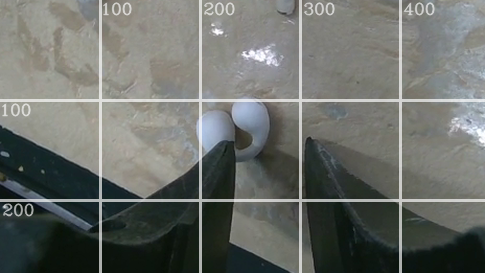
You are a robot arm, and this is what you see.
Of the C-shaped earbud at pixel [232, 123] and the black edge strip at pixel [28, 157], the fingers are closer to the C-shaped earbud.
